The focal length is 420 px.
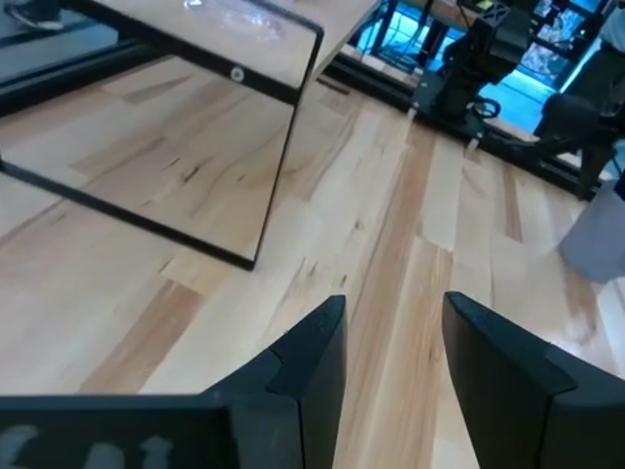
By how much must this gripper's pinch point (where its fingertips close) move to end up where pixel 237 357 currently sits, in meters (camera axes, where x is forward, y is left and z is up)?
(0.168, 0.068, -0.059)

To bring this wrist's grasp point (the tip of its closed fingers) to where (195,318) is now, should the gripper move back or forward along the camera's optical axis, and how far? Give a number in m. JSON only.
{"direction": "forward", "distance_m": 0.181}

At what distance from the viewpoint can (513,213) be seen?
54.1cm

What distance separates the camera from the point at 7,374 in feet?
0.765

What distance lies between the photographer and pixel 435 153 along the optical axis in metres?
0.596

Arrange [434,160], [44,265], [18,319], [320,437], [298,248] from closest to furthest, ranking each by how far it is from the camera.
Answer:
[320,437], [18,319], [44,265], [298,248], [434,160]

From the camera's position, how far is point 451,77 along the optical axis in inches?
24.85

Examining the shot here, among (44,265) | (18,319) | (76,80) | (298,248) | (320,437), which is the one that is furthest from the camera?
(76,80)

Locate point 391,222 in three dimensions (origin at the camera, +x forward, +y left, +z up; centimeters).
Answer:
(43.7, -8.3, 1.3)

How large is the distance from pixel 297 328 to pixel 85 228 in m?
0.282

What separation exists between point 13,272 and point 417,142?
49.4 centimetres

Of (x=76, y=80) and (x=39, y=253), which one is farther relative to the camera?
(x=76, y=80)

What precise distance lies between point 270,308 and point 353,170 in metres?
0.234

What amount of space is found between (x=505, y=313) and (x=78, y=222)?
0.368 meters

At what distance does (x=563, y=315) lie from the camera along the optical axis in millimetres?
410

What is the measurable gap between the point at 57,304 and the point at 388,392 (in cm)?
21.8

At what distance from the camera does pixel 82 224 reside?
1.045ft

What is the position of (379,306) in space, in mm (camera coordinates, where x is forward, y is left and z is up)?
(345, -56, -60)

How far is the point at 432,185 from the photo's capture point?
0.524m

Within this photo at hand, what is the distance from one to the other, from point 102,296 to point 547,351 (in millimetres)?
275

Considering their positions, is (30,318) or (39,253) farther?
(39,253)

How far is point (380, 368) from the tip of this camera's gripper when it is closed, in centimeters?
21.0

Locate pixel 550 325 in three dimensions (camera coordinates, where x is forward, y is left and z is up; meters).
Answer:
(0.393, -0.235, -0.089)

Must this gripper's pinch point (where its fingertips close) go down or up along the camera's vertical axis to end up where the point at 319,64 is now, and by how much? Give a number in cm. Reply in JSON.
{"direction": "up", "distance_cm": 13.1}

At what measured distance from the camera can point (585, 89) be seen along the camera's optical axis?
190.0cm

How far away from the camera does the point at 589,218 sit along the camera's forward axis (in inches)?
18.22

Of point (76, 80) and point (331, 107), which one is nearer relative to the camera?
point (76, 80)
